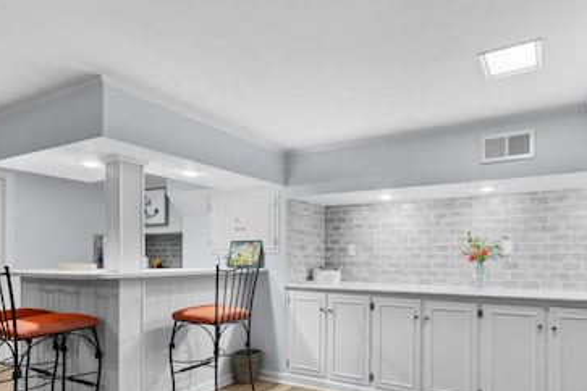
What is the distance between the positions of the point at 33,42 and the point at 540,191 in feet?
11.2

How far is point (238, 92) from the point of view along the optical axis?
110 inches

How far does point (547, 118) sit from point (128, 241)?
316cm

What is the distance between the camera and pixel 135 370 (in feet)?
9.30

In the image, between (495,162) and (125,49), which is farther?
(495,162)

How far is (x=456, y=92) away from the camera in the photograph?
2476 millimetres

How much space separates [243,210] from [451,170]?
84.1 inches

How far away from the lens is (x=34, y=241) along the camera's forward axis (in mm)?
5238

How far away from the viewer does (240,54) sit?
89.9 inches

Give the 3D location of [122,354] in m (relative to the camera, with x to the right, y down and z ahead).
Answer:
(-1.11, 1.09, 2.78)

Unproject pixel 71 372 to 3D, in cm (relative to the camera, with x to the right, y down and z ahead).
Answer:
(-158, 133, 311)

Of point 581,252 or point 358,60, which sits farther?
point 581,252

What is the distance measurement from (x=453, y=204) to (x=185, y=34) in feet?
8.23

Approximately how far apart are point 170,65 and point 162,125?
1.96 feet

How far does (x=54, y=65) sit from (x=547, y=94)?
9.56ft

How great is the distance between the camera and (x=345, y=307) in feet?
10.8

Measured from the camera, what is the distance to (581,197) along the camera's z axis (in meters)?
2.78

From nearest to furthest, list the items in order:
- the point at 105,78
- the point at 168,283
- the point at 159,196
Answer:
the point at 105,78 → the point at 168,283 → the point at 159,196

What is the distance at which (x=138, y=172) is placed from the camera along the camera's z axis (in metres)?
3.27

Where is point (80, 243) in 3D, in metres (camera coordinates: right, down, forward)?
(-2.63, 0.68, 5.62)

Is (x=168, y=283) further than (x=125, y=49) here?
Yes

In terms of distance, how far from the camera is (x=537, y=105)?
257cm

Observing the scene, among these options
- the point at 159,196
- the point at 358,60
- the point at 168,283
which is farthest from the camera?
the point at 159,196
